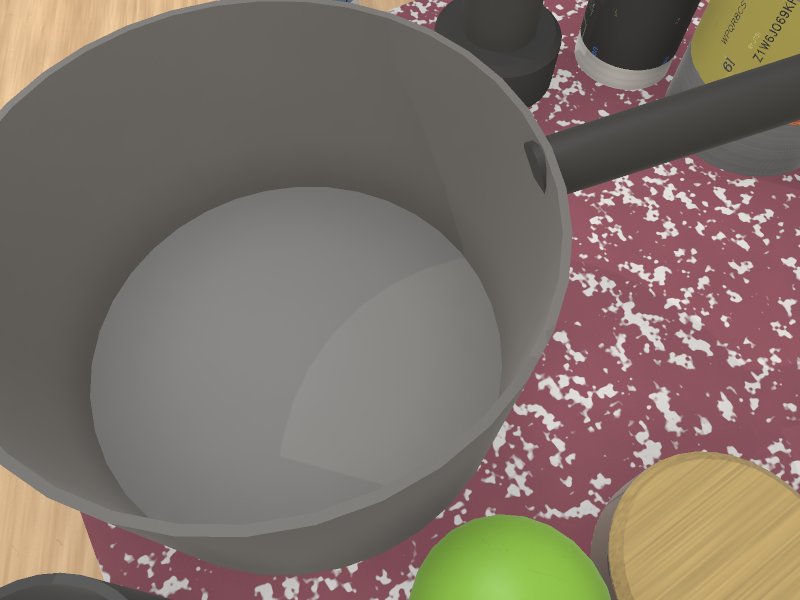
camera distance: the pot at pixel (293, 270) less than pixel (106, 177)? True or false?
Answer:
false
Please give distance of pixel (178, 431) from the pot at pixel (293, 270). (Unit: cm)
Answer:
approximately 9.2 centimeters
Which is the far one, pixel (705, 0) or pixel (178, 431)?
Answer:
pixel (705, 0)
camera to pixel (91, 107) distance pls
(Unit: cm)
Answer:
approximately 25.9 centimeters
